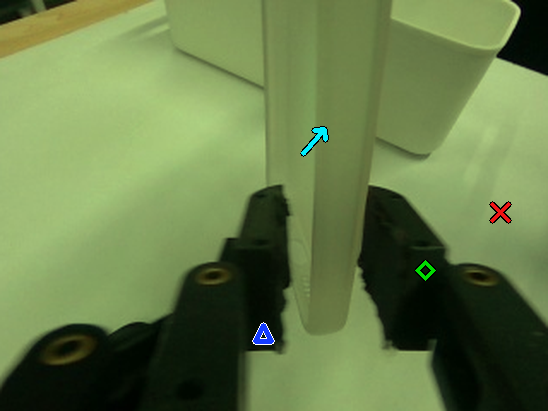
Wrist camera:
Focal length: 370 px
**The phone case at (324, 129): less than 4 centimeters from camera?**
No.

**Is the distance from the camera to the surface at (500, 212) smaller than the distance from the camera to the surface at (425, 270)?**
No.

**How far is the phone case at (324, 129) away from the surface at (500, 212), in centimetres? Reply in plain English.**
Straight-line distance, the phone case at (324, 129) to the surface at (500, 212): 24.6 centimeters.

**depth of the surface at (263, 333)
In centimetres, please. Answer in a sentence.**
The z-distance from the camera to the surface at (263, 333) is 8.6 centimeters.

